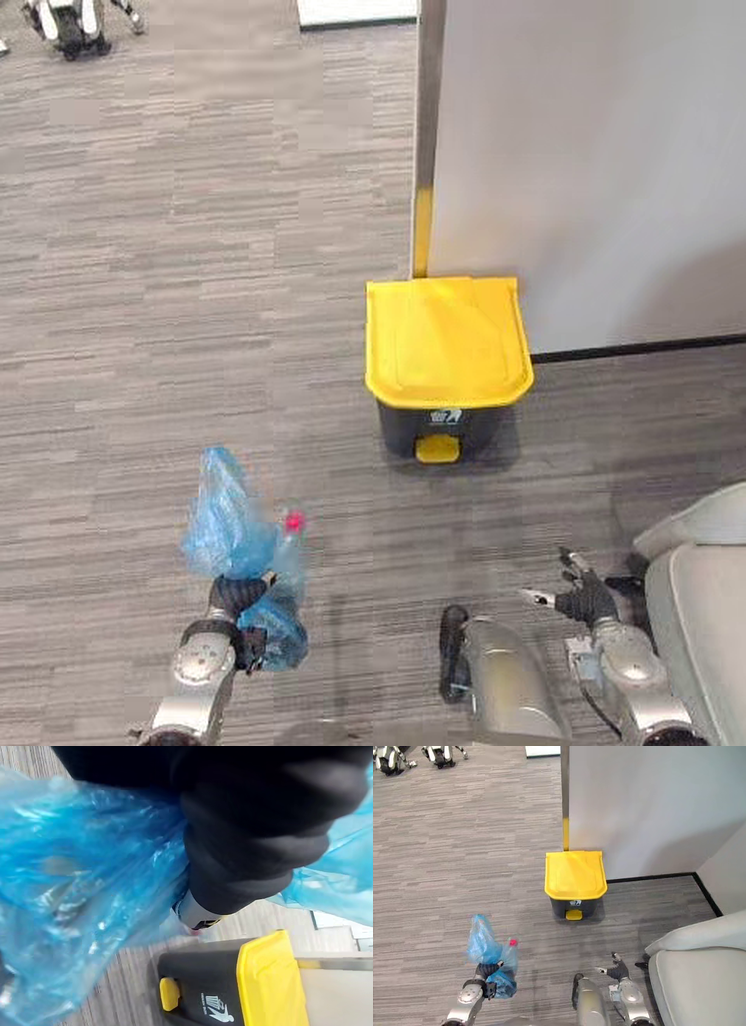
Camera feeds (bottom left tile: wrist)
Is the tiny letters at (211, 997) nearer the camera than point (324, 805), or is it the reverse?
point (324, 805)
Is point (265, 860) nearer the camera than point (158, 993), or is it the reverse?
point (265, 860)
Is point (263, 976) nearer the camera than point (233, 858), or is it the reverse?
point (233, 858)
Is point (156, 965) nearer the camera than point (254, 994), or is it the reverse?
point (254, 994)
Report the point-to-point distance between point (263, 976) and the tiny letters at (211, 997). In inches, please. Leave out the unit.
7.0
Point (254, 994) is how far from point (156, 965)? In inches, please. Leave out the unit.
16.9
